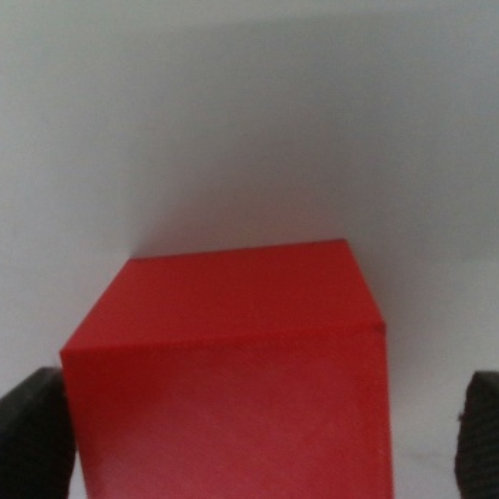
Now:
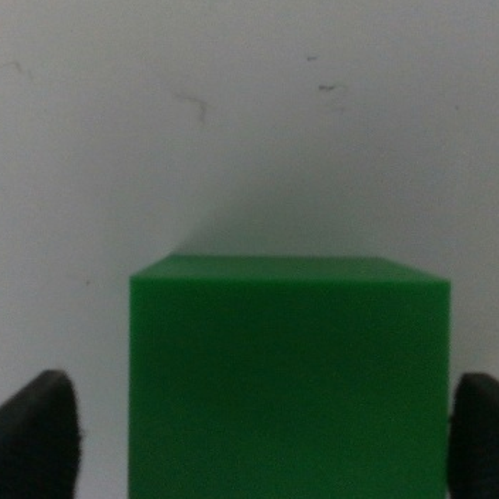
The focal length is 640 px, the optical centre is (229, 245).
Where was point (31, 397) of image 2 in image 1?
on the gripper
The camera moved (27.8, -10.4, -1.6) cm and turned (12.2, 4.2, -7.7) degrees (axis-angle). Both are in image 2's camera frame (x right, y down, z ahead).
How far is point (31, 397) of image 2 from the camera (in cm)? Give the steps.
In image 1: it moves with the camera, so can't triangulate
Depth by eye ≈ 10.1 cm
